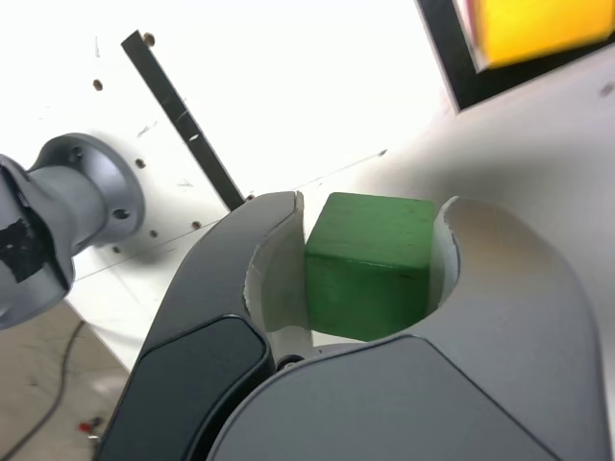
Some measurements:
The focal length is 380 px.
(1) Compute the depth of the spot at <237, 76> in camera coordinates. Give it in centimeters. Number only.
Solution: 25.8
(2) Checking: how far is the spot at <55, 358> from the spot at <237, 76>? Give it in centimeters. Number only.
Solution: 242.2
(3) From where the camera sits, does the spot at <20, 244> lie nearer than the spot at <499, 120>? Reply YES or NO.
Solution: NO.
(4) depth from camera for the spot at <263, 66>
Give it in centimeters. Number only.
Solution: 25.0
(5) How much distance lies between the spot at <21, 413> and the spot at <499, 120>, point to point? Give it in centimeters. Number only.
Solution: 328.9
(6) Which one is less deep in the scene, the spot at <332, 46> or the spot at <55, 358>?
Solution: spot at <332, 46>
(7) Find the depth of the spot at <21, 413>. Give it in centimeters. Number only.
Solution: 248.9
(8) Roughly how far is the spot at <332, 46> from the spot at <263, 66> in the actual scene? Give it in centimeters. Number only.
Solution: 4.8
